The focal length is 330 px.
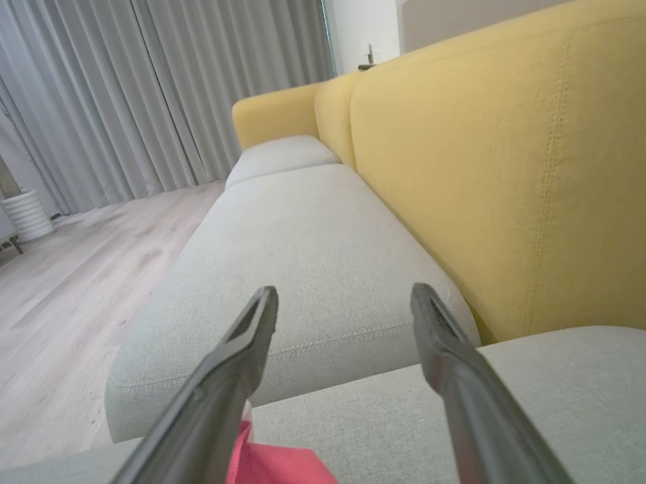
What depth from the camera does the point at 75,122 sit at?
3.06 metres

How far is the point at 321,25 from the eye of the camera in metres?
3.05

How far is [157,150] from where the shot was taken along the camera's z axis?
3.25 meters

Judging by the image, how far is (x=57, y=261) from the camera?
6.841 ft

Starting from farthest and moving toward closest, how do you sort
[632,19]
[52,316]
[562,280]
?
[52,316] > [562,280] > [632,19]

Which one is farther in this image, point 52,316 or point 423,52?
point 52,316

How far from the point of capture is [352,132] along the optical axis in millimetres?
1385

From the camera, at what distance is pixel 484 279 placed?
19.65 inches

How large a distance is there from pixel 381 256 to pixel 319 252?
11.4 centimetres

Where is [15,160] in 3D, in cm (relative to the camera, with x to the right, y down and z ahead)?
(-263.8, -70.1, 293.4)

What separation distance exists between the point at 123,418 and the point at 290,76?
10.632 feet

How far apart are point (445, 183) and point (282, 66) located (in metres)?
3.00

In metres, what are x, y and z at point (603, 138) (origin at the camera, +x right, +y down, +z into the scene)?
(0.296, -0.111, 0.337)

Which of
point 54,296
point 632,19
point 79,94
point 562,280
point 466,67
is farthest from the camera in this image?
point 79,94

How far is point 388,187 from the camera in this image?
94.5 centimetres

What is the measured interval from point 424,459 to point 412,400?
58mm

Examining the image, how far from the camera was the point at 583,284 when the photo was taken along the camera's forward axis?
0.41m

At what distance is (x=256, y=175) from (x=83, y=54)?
8.499ft

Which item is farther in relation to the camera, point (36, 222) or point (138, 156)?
point (138, 156)

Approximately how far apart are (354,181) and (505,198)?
0.69m

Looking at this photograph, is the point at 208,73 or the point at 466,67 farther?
the point at 208,73

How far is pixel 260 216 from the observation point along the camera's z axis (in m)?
0.88

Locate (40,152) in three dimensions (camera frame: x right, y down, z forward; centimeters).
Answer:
(-257.0, -81.5, 312.8)
